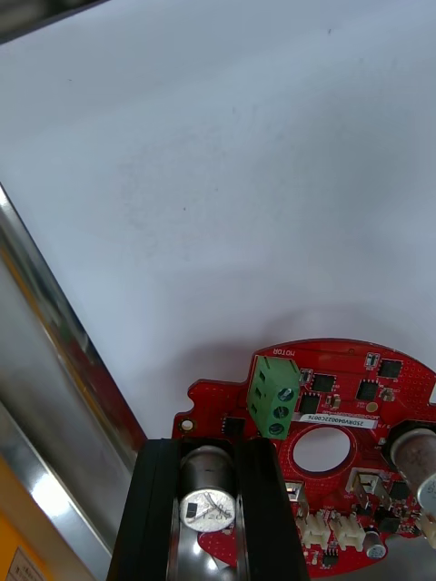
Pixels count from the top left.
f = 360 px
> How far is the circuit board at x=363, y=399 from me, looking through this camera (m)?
0.108 metres.
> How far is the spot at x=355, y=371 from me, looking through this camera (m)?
0.105 metres.
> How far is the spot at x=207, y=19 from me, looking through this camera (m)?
0.093 metres.
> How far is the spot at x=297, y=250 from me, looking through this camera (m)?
0.116 metres.
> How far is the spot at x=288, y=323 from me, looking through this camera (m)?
0.125 metres.
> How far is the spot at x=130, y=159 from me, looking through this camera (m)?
0.103 metres.
